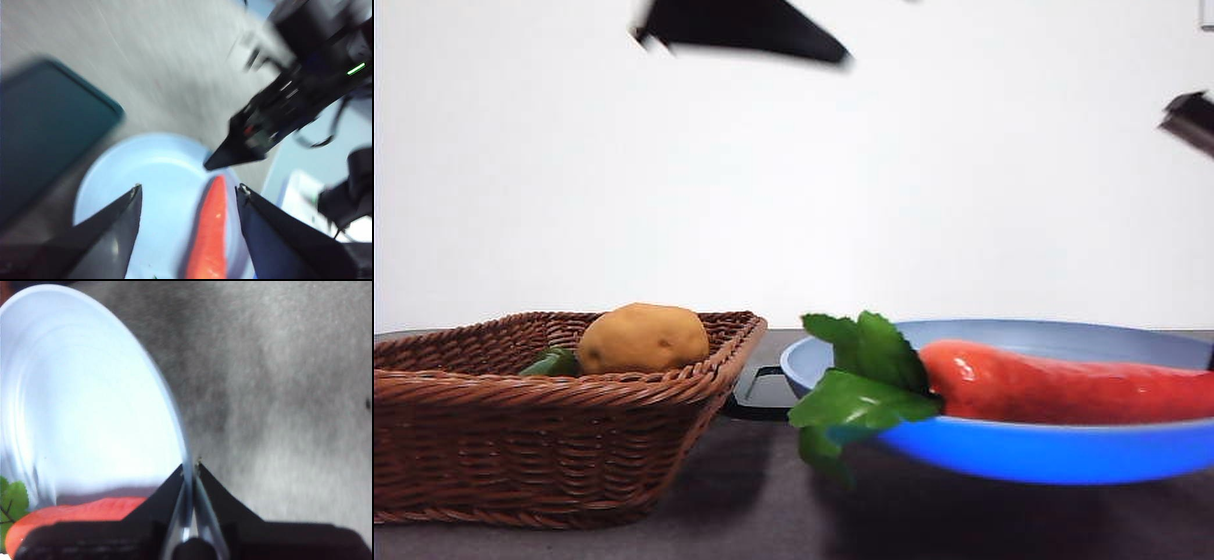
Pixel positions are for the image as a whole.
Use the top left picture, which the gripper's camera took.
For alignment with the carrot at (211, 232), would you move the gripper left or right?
right

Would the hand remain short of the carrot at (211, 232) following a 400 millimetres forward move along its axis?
no

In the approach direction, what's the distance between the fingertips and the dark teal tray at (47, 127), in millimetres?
~222 millimetres

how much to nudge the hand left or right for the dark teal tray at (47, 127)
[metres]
0.191 metres left

